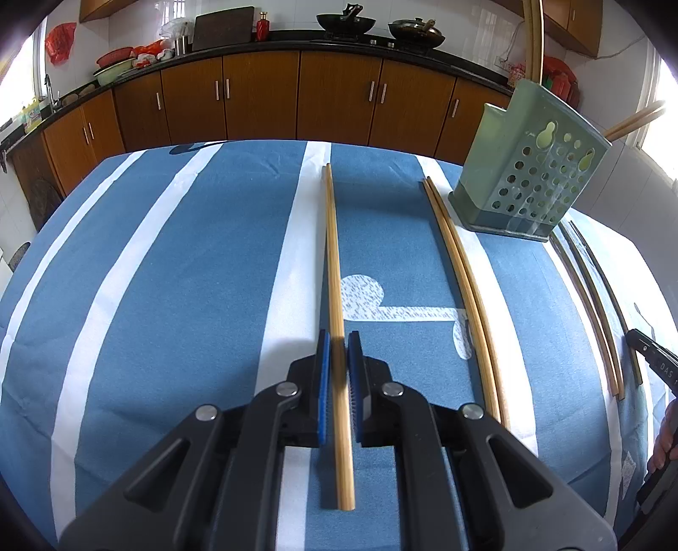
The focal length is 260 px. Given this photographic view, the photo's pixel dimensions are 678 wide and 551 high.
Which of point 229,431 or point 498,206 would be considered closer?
point 229,431

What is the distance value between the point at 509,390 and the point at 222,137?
5.036ft

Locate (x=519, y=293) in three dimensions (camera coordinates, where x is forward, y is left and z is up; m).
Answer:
(0.171, -0.145, -0.014)

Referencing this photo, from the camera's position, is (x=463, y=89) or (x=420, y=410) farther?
(x=463, y=89)

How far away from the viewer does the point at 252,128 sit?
1.160 m

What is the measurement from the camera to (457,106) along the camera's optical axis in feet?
3.403

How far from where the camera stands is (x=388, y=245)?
18.5cm

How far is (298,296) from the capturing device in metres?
0.149

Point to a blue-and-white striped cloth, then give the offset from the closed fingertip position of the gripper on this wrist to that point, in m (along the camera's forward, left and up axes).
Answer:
(178,297), offset (0.007, 0.097, 0.022)

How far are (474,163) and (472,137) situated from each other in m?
1.342

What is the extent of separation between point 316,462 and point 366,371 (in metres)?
0.054

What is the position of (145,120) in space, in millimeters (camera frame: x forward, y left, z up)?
(995, 1120, 908)

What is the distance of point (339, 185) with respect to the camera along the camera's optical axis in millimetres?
228

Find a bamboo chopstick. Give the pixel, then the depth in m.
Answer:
[333, 254], 0.166 m

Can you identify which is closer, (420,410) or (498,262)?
(420,410)

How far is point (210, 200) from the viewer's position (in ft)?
0.651

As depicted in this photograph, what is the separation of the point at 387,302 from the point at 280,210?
110 mm

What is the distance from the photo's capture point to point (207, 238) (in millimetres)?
170

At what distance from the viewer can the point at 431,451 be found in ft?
0.161
